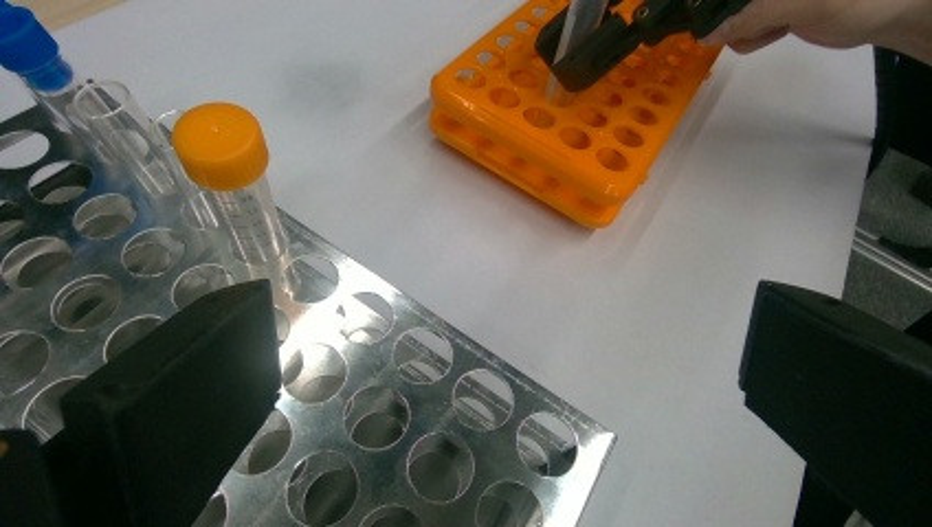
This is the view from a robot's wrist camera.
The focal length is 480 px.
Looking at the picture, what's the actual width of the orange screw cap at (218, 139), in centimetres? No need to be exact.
2 centimetres
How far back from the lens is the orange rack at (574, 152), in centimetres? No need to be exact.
25 centimetres
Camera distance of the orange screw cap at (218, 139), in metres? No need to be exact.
0.12 metres
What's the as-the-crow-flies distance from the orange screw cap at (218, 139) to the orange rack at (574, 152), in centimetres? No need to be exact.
18 centimetres
